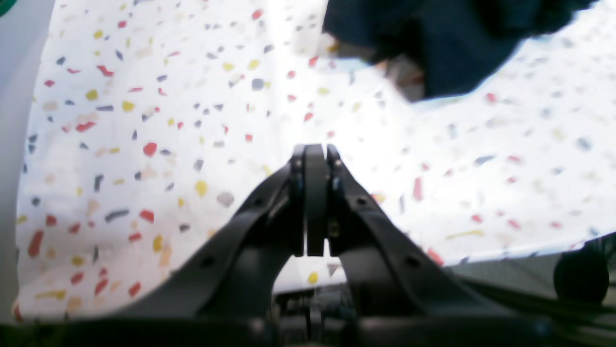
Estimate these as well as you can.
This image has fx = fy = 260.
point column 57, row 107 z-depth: 238 mm
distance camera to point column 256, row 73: 252 mm
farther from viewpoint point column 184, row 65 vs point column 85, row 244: point column 184, row 65
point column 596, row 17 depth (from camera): 264 mm
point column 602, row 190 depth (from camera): 215 mm
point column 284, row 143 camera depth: 232 mm
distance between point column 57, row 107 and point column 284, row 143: 215 mm
